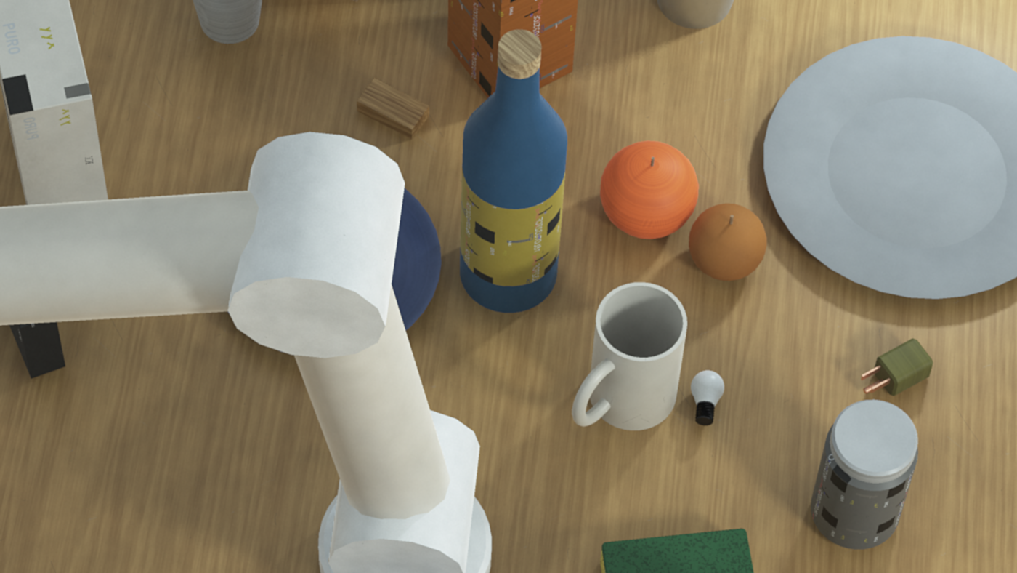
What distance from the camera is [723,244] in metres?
2.372

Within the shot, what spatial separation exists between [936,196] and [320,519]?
0.557 m

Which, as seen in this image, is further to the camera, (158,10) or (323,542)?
(158,10)

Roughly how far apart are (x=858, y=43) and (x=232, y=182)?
0.518 metres

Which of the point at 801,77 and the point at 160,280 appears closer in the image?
the point at 160,280

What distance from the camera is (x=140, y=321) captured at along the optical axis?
2383mm

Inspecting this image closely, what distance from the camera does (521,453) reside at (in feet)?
7.654

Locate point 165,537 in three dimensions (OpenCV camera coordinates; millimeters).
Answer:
(-252, 184, 2290)

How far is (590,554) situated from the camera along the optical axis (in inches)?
90.22

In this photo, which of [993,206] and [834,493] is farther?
[993,206]

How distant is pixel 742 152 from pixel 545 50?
17.7 centimetres

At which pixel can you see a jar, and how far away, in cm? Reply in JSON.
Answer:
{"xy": [864, 474], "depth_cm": 219.8}

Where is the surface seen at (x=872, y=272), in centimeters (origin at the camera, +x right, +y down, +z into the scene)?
(28.2, -1.1, 240.7)

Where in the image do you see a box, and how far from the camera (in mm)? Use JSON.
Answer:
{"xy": [49, 103], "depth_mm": 2200}

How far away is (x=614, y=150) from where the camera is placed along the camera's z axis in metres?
2.474

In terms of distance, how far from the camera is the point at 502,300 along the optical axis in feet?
7.807

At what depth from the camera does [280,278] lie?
6.067 ft

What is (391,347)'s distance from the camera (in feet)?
6.502

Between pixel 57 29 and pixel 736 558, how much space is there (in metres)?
0.621
